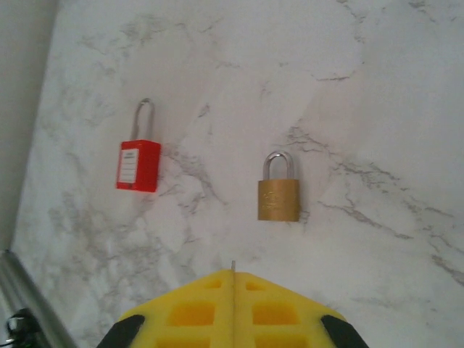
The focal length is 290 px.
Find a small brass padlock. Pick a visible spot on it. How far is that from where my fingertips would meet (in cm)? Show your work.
Where the fingertips would meet: pixel (233, 286), depth ~ 9.3 cm
Small brass padlock: pixel (278, 193), depth ~ 16.4 cm
Forward = object depth - fingertip depth = 16.4 - 9.3 = 7.1 cm
Right of the fingertips ~ 2.6 cm
Down from the fingertips ~ -2.6 cm
Straight-line distance = sqrt(forward**2 + right**2 + down**2) = sqrt(7.1**2 + 2.6**2 + (-2.6)**2) = 8.0 cm
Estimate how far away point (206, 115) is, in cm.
22.6
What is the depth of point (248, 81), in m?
0.202
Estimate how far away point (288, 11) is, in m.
0.186
